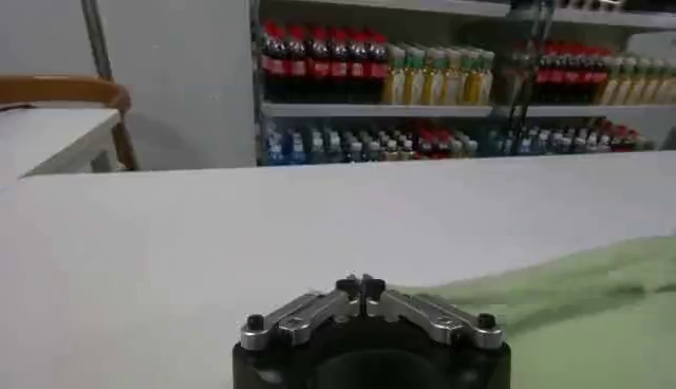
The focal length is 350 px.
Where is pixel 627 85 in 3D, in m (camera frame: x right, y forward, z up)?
(1.257, 1.505, 0.495)

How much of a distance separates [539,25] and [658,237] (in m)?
1.065

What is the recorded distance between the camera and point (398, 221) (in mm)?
393

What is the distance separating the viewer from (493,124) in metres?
1.402

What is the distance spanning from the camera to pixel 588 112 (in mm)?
1501

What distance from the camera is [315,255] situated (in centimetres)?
32.7

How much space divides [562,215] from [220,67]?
1557 mm

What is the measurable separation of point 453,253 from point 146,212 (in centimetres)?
32.9

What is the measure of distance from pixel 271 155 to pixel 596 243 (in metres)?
1.059

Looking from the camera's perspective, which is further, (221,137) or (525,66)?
(221,137)

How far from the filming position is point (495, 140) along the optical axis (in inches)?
55.25

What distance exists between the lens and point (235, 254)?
0.323m

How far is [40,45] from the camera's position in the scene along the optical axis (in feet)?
4.692

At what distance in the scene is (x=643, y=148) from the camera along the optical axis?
1685 millimetres

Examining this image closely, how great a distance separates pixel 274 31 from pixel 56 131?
2.509 feet

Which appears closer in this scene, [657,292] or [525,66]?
[657,292]

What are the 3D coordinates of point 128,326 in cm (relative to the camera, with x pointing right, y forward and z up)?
(-14.7, 24.2, -8.9)

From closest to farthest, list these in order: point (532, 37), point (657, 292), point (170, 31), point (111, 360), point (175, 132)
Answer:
1. point (111, 360)
2. point (657, 292)
3. point (532, 37)
4. point (170, 31)
5. point (175, 132)

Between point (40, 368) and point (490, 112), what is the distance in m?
1.481

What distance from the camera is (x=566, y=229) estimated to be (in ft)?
1.304

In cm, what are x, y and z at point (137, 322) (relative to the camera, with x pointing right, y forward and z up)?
(-14.3, 24.5, -8.8)

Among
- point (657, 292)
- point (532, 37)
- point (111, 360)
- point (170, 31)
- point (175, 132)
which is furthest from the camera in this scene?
point (175, 132)

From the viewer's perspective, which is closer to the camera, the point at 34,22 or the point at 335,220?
the point at 335,220
